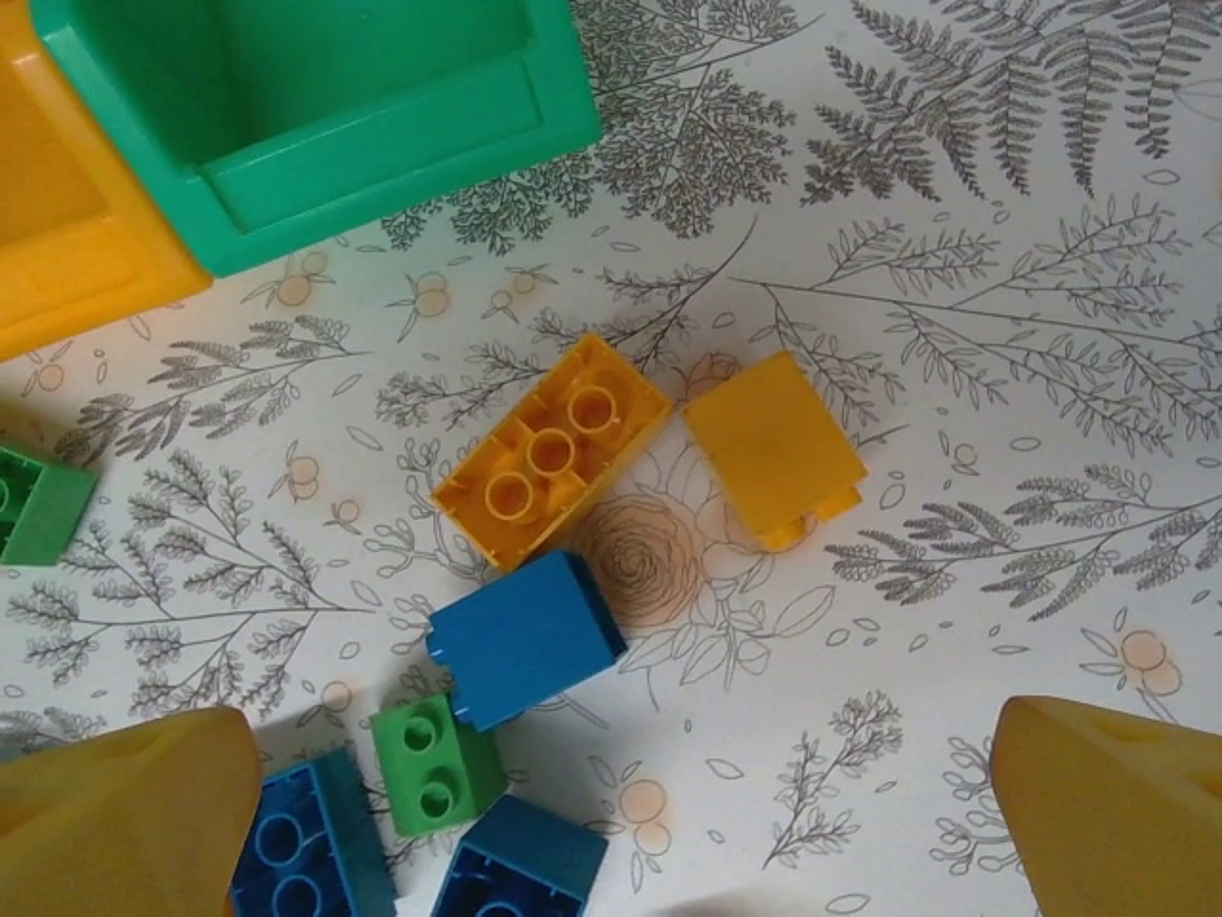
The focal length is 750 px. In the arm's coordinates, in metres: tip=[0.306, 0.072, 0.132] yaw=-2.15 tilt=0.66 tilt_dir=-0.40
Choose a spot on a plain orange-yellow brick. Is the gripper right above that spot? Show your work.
Plain orange-yellow brick: at (774, 444)
Spot straight below the gripper: (682, 672)
Gap right in the image ≈ 0.026 m
Gap up in the image ≈ 0.057 m
Image right, in the arm's axes = (cos(yaw), sin(yaw)) = (cos(-2.15), sin(-2.15)) = (-0.547, -0.837)
Image up, in the arm's axes = (-sin(yaw), cos(yaw)) = (0.837, -0.547)
Move = gap right × image right + gap up × image up = 0.026 × (-0.547, -0.837) + 0.057 × (0.837, -0.547) = (0.033, -0.053) m
New position = tip + move = (0.306, 0.072) + (0.033, -0.053) = (0.339, 0.019) m
Length of the move = √(0.033² + (-0.053)²) = 0.062 m
Lined up (within 0.02 m)? 0.062 ≥ 0.02, so no
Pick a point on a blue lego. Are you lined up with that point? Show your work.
Blue lego: at (537, 631)
Spot straight below the gripper: (682, 672)
Gap right in the image ≈ -0.034 m
Gap up in the image ≈ 0.011 m
Image right, in the arm's axes = (cos(yaw), sin(yaw)) = (cos(-2.15), sin(-2.15)) = (-0.547, -0.837)
Image up, in the arm's axes = (-sin(yaw), cos(yaw)) = (0.837, -0.547)
Move = gap right × image right + gap up × image up = -0.034 × (-0.547, -0.837) + 0.011 × (0.837, -0.547) = (0.028, 0.022) m
New position = tip + move = (0.306, 0.072) + (0.028, 0.022) = (0.334, 0.094) m
Length of the move = √(0.028² + 0.022²) = 0.036 m
Lined up (within 0.02 m)? 0.036 ≥ 0.02, so no
